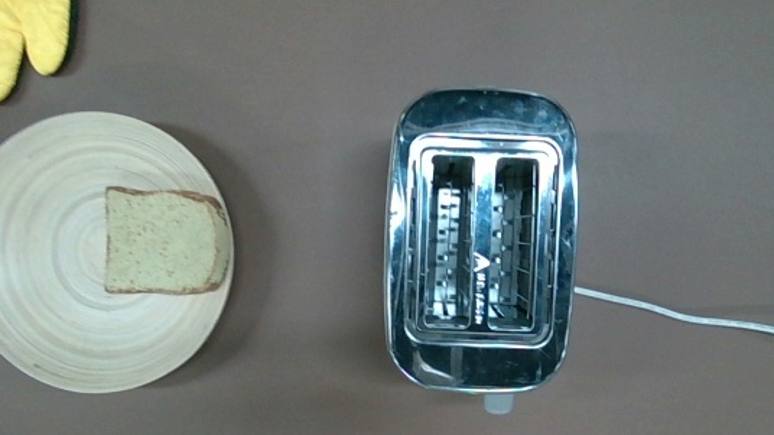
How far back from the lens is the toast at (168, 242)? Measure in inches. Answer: 23 inches
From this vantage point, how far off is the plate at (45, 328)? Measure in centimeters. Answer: 61 centimeters
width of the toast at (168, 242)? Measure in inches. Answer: 5 inches
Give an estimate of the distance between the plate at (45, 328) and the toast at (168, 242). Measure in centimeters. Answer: 18 centimeters
